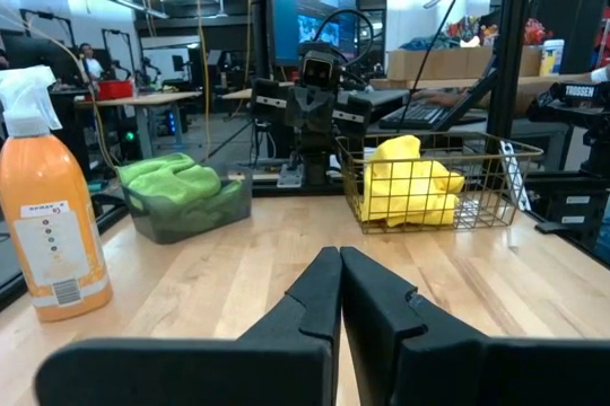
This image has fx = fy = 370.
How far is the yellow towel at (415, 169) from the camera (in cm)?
62.7
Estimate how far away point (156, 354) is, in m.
0.04
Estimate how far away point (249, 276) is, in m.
0.47
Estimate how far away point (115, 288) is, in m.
0.46
